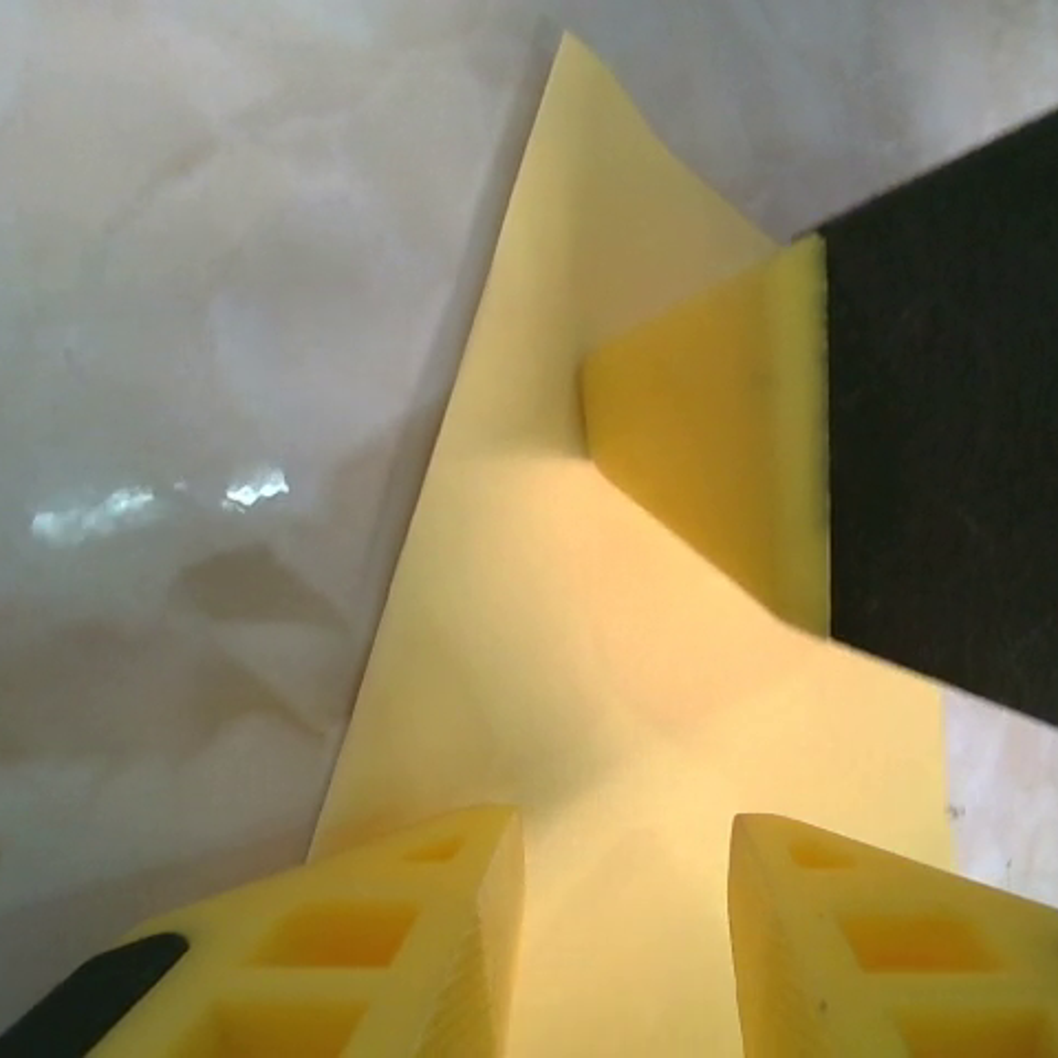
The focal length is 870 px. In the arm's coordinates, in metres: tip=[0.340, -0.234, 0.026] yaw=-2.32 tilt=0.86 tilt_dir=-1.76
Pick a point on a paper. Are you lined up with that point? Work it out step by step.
Paper: pixel (565, 596)
Spot straight below the gripper: (543, 818)
Gap right in the image ≈ 0.002 m
Gap up in the image ≈ 0.027 m
Image right, in the arm's axes = (cos(yaw), sin(yaw)) = (cos(-2.32), sin(-2.32)) = (-0.681, -0.732)
Image up, in the arm's axes = (-sin(yaw), cos(yaw)) = (0.732, -0.681)
Move = gap right * image right + gap up * image up = 0.002 * (-0.681, -0.732) + 0.027 * (0.732, -0.681) = (0.018, -0.020) m
Goal = tip + move = (0.340, -0.234) + (0.018, -0.020) = (0.358, -0.254) m
Length of the move = sqrt(0.018^2 + (-0.020)^2) = 0.027 m
Lined up (within 0.02 m)? 0.027 >= 0.02, so no
